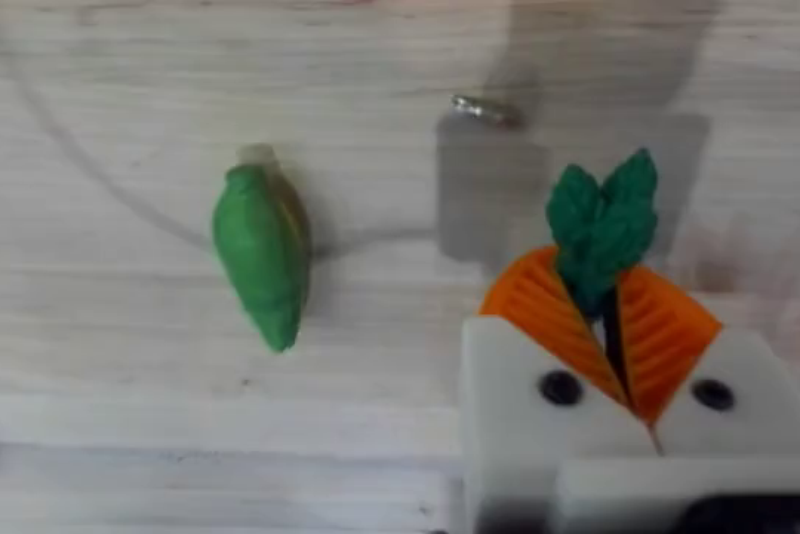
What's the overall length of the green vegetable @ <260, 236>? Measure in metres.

0.068 metres

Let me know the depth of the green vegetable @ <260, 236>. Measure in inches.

8.1 inches

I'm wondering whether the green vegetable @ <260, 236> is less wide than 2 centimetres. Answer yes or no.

no

